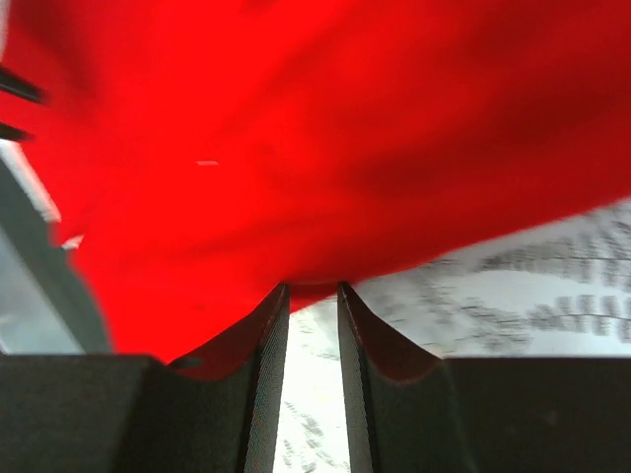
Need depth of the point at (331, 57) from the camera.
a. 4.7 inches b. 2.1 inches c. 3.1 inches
a
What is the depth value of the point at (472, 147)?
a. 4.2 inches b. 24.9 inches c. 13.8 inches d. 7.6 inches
a
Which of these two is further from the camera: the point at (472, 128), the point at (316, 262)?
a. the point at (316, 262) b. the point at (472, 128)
a
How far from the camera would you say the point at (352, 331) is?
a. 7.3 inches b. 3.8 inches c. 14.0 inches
b
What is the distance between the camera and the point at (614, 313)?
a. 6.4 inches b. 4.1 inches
b
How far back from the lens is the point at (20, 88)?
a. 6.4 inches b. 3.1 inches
a
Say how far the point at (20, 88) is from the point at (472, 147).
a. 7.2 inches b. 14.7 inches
a
